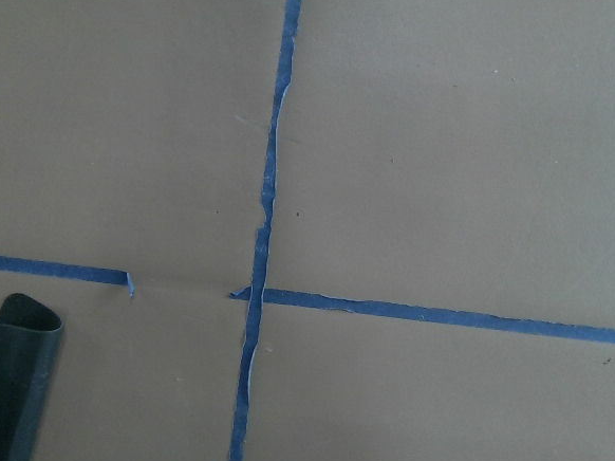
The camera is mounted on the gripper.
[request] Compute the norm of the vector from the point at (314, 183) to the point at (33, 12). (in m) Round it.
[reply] 0.22 meters
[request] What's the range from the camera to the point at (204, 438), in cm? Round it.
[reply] 33 centimeters
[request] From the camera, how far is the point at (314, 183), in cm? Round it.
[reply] 33 centimeters
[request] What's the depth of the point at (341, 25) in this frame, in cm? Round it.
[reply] 33 centimeters
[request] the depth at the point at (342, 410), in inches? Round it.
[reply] 13 inches
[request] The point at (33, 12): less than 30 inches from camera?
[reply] yep
